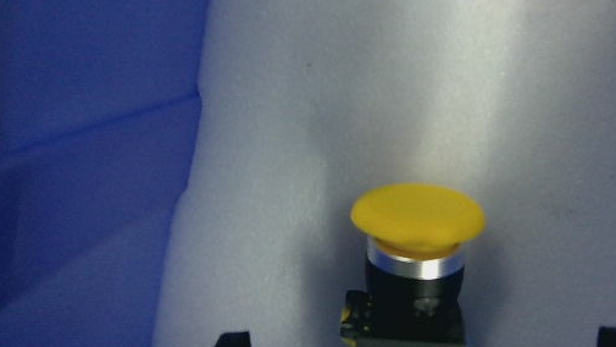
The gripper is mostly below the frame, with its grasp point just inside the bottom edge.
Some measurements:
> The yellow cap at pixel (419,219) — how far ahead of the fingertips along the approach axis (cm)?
1.0 centimeters.
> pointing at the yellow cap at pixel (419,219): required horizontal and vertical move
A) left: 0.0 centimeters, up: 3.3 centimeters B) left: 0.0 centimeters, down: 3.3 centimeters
A
